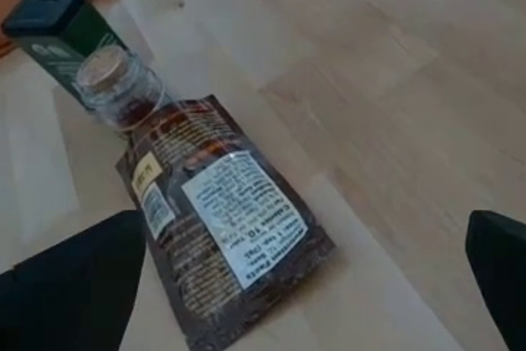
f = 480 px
### If this photo were printed on thin paper and held up to a light, would the packet at <237, 238> look to the left or right of the jar when seen from the front?
right

### If someone looked at this image through the back of the sheet, on which side of the jar would they see the packet at <237, 238>, left or right?
left

### Placing ten identical items end to end, which would make the longer row: ten of the jar or the packet at <237, 238>?
the packet

### Which of the packet at <237, 238> or the jar would a wiper moving upward from the image's bottom border reach sooner?
the packet

### If the photo were rotated 90 degrees clockwise, which would be further right: the packet at <237, 238> or the jar?
the jar

